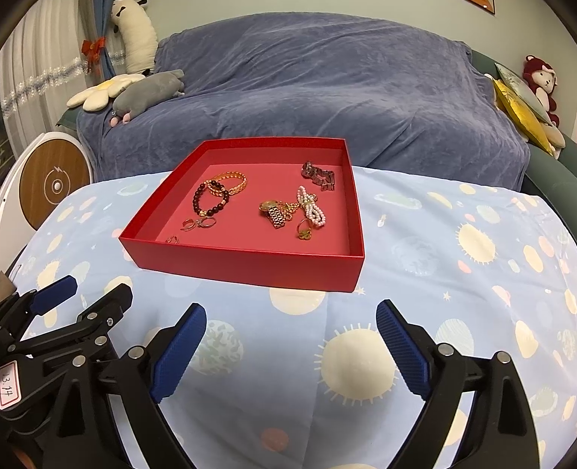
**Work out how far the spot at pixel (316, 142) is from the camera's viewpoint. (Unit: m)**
0.344 m.

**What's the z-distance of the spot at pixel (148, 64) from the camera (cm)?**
The spot at pixel (148, 64) sits about 108.7 cm away.

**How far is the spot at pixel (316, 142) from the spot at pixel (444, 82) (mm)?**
Around 1126 mm, point to point.

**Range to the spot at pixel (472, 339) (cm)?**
Somewhere near 15.0 cm.

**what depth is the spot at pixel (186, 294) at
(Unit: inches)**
It's roughly 8.1 in from the lens.

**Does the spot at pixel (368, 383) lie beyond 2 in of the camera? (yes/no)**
yes

